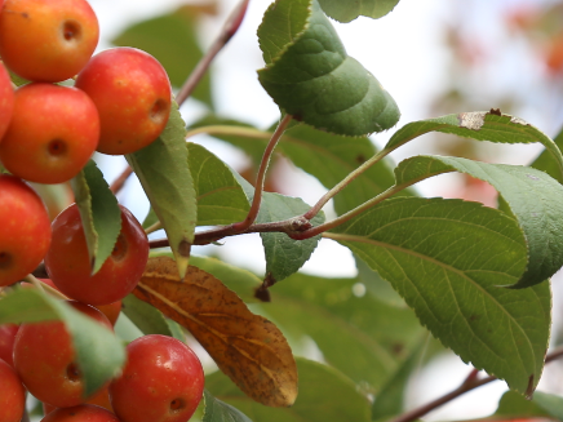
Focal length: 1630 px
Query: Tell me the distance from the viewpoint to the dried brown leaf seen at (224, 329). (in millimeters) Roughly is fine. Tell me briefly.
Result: That's 341 millimeters.
